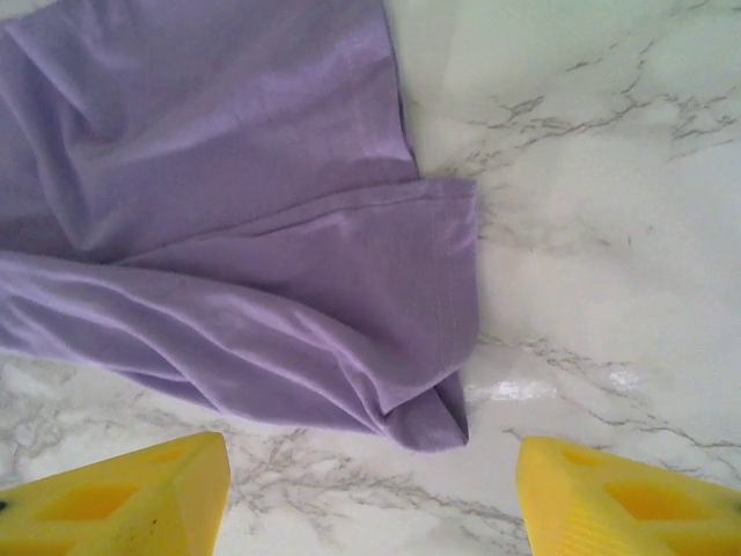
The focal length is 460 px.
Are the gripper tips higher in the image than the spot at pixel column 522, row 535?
yes
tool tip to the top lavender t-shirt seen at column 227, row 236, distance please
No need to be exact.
around 18 centimeters
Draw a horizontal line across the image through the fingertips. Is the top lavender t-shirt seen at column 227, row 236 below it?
no
